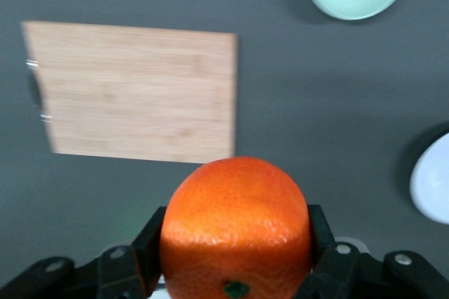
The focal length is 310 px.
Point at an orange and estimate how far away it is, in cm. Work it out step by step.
Pixel: (236, 227)
Edge pixels: (161, 230), (310, 230)
Span in the image = 310 - 161 = 149 px
Real span: about 6.0 cm
Distance = focal length * real span / span in the image = 310 * 6.0 / 149 = 12.5 cm
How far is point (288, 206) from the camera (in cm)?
12.7
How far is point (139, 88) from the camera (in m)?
0.522
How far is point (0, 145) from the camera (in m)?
0.584
